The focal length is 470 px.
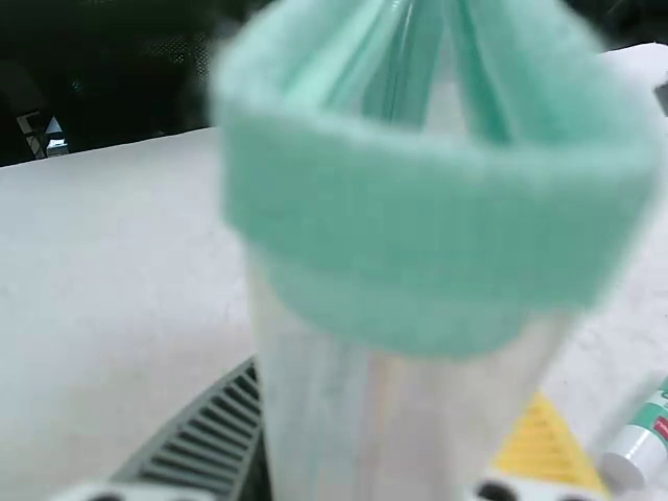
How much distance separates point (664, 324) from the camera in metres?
0.282

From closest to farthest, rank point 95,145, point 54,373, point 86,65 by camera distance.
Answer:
1. point 54,373
2. point 86,65
3. point 95,145

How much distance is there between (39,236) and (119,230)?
57 mm

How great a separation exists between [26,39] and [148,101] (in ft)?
0.424

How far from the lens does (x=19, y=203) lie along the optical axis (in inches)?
14.71

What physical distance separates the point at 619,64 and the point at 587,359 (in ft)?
1.451

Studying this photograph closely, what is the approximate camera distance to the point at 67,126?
59.0 centimetres

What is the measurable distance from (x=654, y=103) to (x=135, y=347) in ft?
1.729

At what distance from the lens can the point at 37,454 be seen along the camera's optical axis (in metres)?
0.228

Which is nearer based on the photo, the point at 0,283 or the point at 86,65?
the point at 0,283

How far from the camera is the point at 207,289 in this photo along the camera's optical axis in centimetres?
30.6

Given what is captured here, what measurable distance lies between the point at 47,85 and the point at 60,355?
0.395 meters

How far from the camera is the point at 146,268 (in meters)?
0.321

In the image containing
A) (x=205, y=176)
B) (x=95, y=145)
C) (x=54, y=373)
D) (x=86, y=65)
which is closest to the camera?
(x=54, y=373)

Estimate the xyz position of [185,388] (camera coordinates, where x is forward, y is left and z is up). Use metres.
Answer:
(0.254, 0.080, -0.074)

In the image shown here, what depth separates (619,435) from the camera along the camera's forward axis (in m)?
0.226

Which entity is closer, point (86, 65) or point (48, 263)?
point (48, 263)

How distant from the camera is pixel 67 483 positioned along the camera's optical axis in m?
0.218

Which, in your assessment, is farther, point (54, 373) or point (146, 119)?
point (146, 119)

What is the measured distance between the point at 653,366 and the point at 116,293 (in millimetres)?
322

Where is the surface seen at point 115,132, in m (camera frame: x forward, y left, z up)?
(0.587, 0.271, 0.149)

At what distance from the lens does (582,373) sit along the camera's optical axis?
258 mm

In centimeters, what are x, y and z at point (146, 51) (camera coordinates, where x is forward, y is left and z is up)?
(50.9, 20.1, 21.5)
